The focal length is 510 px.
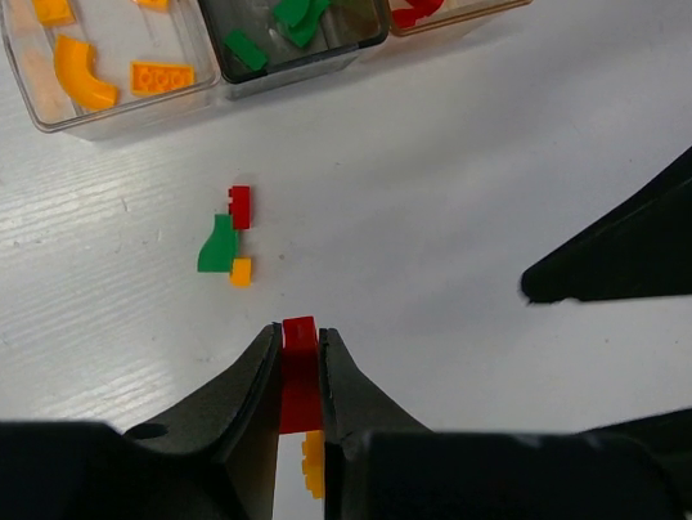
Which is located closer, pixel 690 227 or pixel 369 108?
pixel 690 227

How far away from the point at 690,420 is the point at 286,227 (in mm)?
230

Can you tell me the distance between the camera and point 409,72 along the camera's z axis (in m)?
0.31

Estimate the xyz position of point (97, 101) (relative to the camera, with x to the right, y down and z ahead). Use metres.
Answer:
(-0.129, -0.082, 0.255)

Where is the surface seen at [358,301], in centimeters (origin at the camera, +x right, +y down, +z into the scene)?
(0.7, 2.6, 31.6)

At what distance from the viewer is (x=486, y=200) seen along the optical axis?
332 millimetres

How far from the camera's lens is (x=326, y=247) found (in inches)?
12.09

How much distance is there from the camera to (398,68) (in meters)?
0.31

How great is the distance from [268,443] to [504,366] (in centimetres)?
27.6

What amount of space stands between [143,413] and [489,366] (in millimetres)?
226

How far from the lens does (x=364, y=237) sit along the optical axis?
1.026 feet

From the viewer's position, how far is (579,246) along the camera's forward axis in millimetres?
146

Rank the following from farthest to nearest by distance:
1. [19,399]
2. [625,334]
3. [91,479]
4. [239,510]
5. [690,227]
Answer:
[625,334] → [19,399] → [690,227] → [239,510] → [91,479]

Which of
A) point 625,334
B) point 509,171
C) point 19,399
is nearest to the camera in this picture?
point 19,399

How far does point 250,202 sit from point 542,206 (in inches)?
7.62

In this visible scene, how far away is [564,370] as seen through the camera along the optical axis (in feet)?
1.19

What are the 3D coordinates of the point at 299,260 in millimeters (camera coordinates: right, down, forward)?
(-28, 1, 303)

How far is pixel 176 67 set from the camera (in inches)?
10.27

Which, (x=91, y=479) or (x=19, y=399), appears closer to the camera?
(x=91, y=479)

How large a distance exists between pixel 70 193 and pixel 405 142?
0.641 ft

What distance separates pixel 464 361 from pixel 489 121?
0.16m

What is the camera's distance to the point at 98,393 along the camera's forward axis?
0.921 ft

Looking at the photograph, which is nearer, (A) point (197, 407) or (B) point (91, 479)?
(B) point (91, 479)
